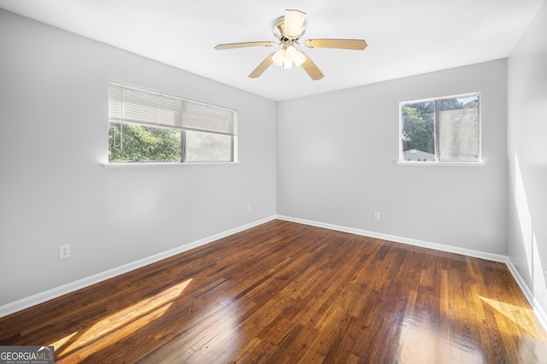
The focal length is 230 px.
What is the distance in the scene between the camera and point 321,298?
215 centimetres

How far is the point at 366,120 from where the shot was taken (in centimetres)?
386

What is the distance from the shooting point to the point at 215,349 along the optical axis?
156cm

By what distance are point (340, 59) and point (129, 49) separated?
7.98 feet

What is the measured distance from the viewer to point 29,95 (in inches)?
79.7

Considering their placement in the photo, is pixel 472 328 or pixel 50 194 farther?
pixel 50 194

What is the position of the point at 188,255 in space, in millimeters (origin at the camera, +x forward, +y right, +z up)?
(3127, -1134, -986)

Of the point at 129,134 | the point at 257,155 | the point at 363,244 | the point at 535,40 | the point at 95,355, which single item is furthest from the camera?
the point at 257,155

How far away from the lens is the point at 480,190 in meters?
3.01

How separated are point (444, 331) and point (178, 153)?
3.36m

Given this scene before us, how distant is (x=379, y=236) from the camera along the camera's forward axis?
12.5 feet

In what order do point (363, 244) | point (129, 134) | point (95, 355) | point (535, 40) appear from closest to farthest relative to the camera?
point (95, 355) → point (535, 40) → point (129, 134) → point (363, 244)

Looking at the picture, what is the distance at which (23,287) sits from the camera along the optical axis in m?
2.03

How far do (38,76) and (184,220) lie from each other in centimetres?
208

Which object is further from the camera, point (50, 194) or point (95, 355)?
point (50, 194)

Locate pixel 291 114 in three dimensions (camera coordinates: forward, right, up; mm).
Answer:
(4773, 357, 1383)

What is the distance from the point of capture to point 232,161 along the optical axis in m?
4.07

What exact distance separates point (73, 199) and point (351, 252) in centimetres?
328

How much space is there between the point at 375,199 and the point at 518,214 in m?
1.64

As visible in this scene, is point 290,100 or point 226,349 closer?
point 226,349

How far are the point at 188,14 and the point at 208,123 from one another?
5.67 feet

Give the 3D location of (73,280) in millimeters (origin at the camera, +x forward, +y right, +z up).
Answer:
(2295, -1961, -966)

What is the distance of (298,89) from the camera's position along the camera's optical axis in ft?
13.4
